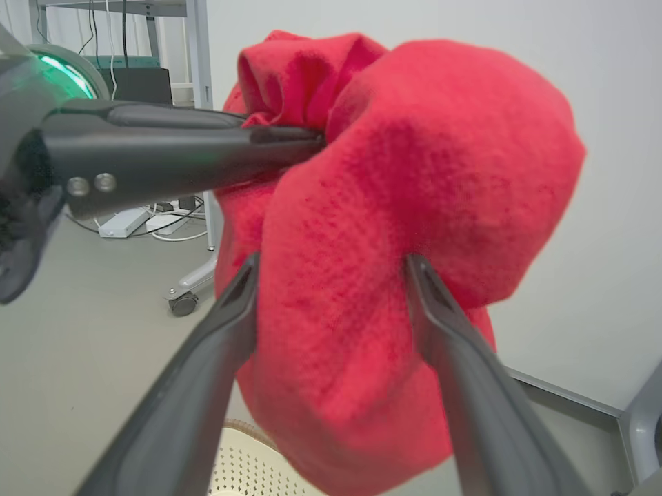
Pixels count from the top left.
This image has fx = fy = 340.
Q1. In terms of depth, which comes first from the camera: the point at (636, 25) or the point at (650, 464)?
A1. the point at (636, 25)

Q2. Please tell me the depth of the point at (58, 400) as seen from the camera.
A2. 61.9 centimeters

Q3. how far the point at (58, 400) from the point at (636, 25)
A3. 106.8 centimeters

Q4. Depth-wise, the point at (378, 353) or the point at (112, 242): which comes first?
A4. the point at (378, 353)

Q5. Can you tell me which is farther away, the point at (223, 36) or the point at (647, 268)?
A5. the point at (223, 36)

Q6. what is distance between the point at (223, 36) and the point at (650, 464)
A6. 108.1 centimeters

Q7. Let me check the distance from the point at (378, 353) to the point at (647, 268).
A7. 58.8 centimeters

